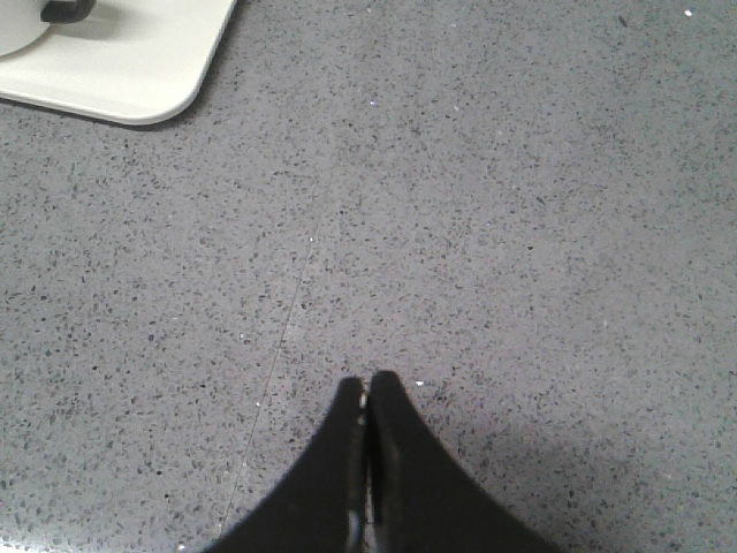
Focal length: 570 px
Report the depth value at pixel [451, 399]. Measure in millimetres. Roughly 277mm.
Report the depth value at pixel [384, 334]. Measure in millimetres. Roughly 289mm.
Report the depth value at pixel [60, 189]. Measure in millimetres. Roughly 312mm.
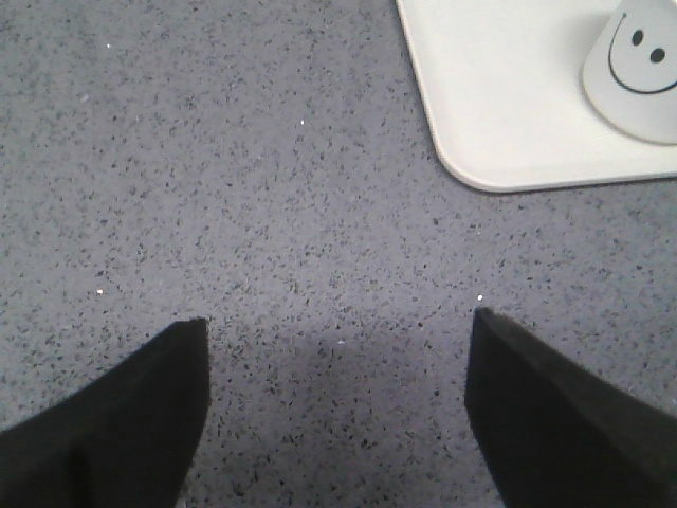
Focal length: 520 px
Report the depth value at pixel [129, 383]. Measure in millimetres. Roughly 83mm.
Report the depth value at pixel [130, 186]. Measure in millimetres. Roughly 282mm.
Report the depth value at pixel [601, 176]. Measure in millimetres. Roughly 293mm.
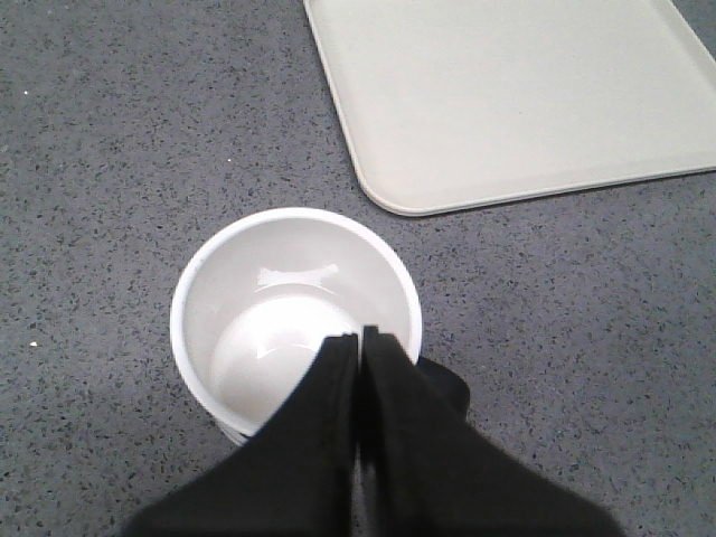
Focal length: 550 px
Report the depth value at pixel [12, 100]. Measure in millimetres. Roughly 342mm.
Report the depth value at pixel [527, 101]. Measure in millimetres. Roughly 395mm.
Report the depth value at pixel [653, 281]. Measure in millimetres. Roughly 336mm.
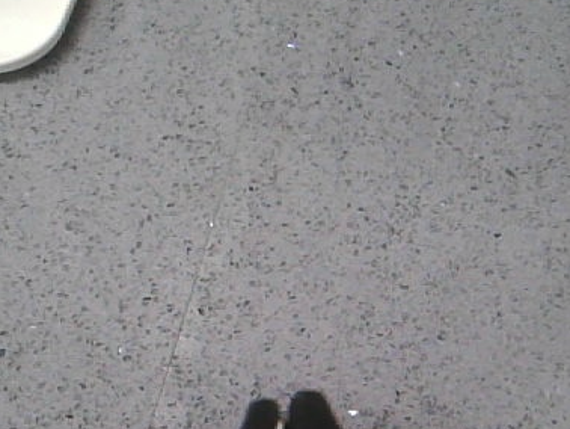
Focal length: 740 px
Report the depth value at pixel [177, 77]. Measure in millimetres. Roughly 347mm.
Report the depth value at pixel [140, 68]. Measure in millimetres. Roughly 347mm.
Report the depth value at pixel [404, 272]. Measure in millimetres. Roughly 307mm.
